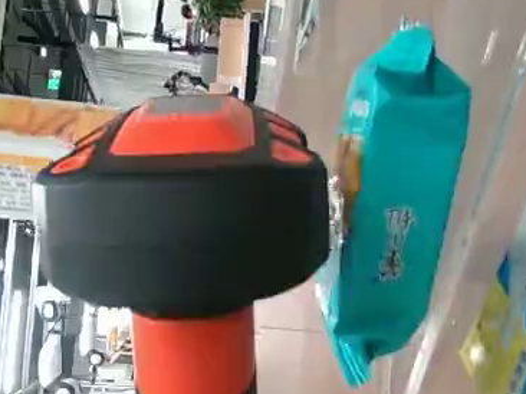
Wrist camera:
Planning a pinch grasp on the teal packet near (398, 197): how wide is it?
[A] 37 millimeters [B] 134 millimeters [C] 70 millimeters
[A]

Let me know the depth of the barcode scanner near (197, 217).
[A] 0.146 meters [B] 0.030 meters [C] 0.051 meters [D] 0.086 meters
[D]

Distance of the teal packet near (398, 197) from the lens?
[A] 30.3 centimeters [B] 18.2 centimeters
[B]

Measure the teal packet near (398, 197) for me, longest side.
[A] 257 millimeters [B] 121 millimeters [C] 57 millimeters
[B]

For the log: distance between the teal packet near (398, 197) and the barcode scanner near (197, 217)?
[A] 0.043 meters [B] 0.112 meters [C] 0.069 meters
[B]

